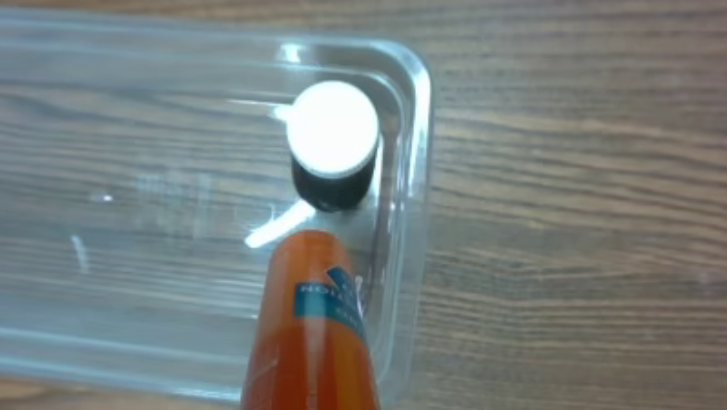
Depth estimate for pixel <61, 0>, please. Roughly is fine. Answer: ~310 millimeters
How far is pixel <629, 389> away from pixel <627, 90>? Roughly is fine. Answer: ~149 millimeters
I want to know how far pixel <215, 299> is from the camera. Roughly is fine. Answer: ~305 millimeters
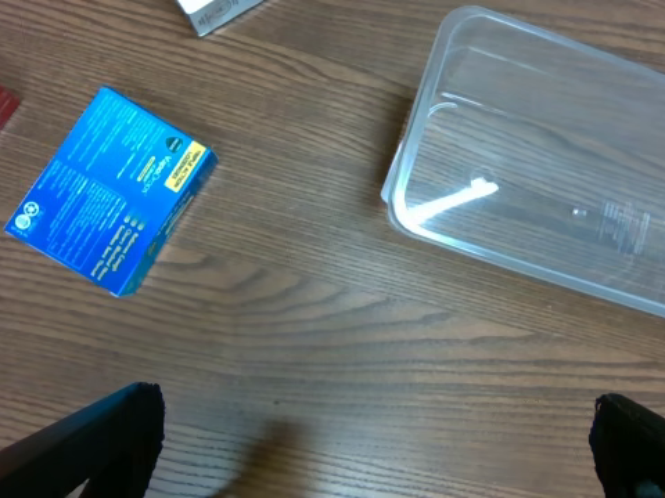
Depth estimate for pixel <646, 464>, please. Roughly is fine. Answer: ~72 millimeters
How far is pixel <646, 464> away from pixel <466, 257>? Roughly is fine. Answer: ~268 millimeters
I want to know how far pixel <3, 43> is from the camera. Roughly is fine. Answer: ~328 millimeters
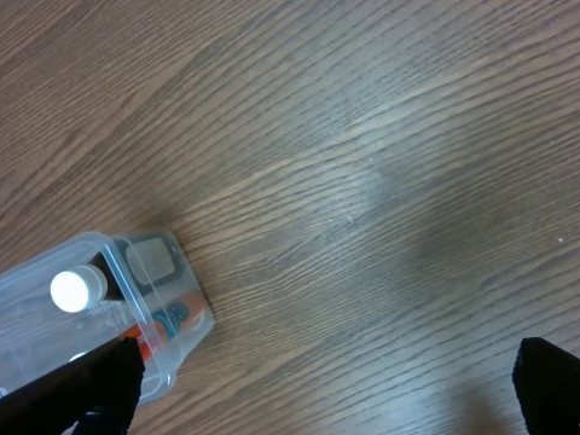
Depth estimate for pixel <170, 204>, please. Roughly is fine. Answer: ~387 millimeters
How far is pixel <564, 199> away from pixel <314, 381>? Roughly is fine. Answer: ~269 millimeters
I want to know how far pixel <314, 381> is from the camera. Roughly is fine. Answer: ~371 millimeters
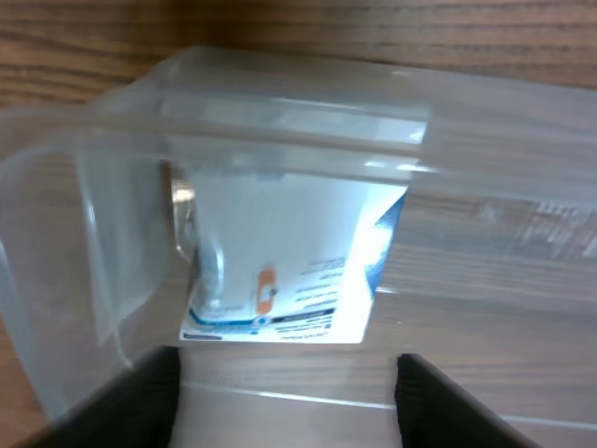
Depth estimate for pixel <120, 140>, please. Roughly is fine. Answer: ~166 millimeters
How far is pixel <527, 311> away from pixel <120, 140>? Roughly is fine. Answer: ~229 millimeters
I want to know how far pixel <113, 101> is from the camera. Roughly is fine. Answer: ~161 millimeters
